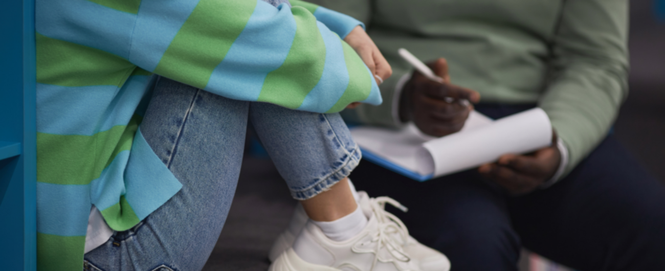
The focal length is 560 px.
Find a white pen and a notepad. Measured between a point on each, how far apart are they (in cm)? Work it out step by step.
White pen: at (426, 71), depth ≈ 94.3 cm
Notepad: at (454, 145), depth ≈ 85.9 cm
Offset in the image plane ≈ 12.7 cm
Depth offset = 94.3 - 85.9 = 8.4 cm
Distance = √(offset in the image plane² + depth offset²) = √(12.7² + 8.4²) = 15.2 cm
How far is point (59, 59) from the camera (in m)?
0.582
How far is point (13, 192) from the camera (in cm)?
59.8
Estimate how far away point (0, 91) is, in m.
0.586
